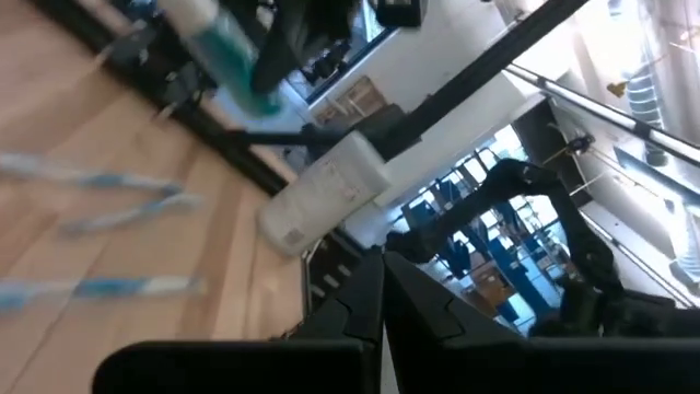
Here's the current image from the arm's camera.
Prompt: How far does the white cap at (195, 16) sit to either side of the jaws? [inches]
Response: 3.3 in left

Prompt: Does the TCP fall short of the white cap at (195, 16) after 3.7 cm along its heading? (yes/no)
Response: Yes

